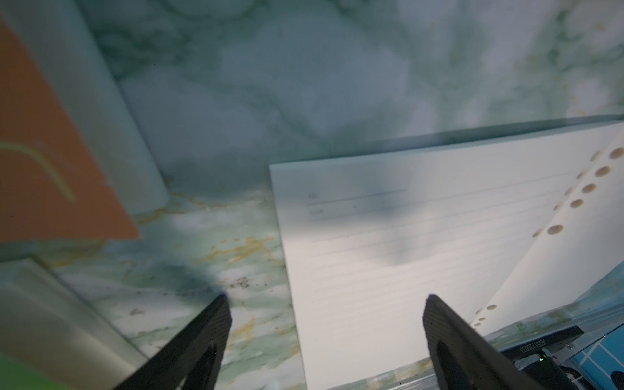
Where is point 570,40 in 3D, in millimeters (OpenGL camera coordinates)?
(78, 42, -67)

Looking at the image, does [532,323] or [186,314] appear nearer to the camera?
[186,314]

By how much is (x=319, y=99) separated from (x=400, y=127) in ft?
0.092

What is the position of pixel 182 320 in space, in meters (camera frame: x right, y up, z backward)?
(-0.060, -0.056, -0.095)

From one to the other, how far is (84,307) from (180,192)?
0.195 feet

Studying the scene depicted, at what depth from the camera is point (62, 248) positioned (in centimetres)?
6.4

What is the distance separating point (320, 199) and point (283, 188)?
1.4 centimetres

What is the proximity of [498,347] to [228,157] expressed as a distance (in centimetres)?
41.0

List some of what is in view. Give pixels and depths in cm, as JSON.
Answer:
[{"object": "open notebook", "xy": [422, 236], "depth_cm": 10.3}]

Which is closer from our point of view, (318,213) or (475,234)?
(318,213)

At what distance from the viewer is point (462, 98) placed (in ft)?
0.228

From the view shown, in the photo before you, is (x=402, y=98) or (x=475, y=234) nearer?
(x=402, y=98)

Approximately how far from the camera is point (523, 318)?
0.758 ft

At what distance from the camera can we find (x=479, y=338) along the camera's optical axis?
69 mm

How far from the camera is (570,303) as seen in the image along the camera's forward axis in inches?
9.97

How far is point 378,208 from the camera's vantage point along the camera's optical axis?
86mm

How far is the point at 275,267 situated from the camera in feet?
0.301

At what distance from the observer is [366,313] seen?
133 millimetres
